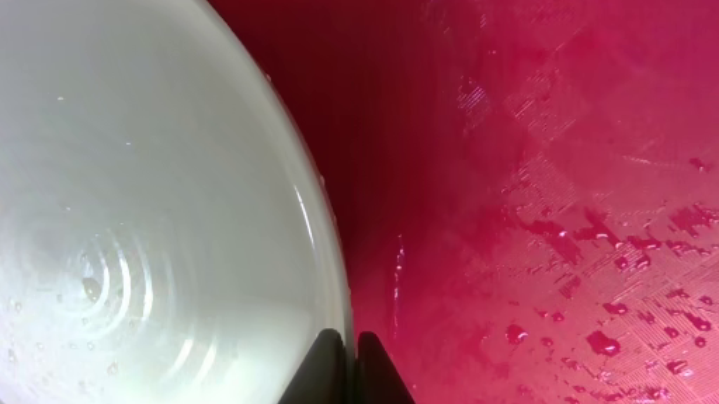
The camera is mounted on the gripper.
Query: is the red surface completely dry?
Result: no, it's wet
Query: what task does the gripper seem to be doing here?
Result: it seems to be grasping or handling a wet white dish by its rim.
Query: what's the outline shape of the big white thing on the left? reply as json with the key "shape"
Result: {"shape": "round"}
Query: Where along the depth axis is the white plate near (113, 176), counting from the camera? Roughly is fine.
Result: About 5 in
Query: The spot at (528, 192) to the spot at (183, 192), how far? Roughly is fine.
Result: About 3 in
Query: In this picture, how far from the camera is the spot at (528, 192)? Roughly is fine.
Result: About 4 in
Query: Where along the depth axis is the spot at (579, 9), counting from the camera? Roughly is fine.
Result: About 3 in
